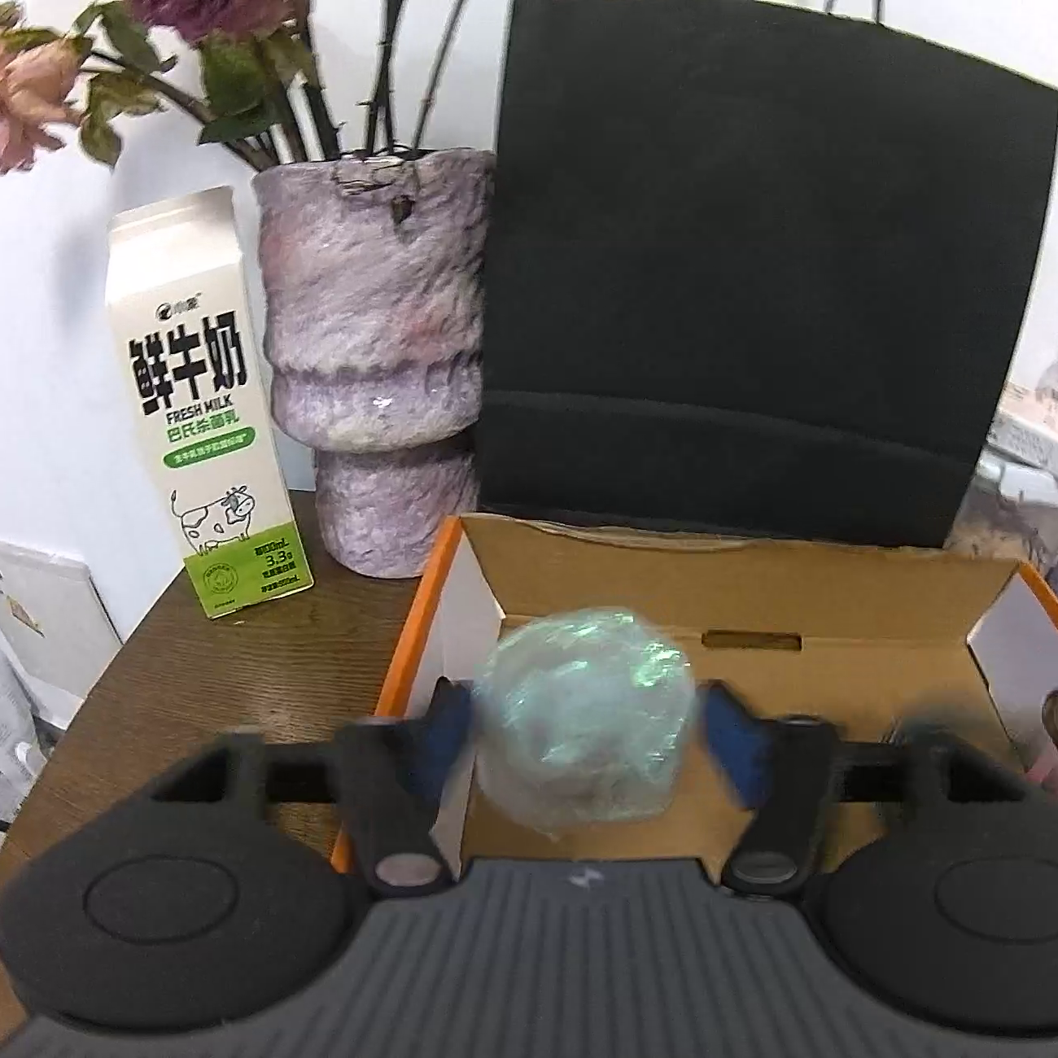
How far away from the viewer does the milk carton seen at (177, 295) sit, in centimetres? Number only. 21.3
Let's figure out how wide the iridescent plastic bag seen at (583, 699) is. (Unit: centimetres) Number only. 4.9
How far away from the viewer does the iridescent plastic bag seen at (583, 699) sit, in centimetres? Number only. 13.6
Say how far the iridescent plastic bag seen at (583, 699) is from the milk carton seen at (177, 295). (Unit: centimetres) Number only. 25.0
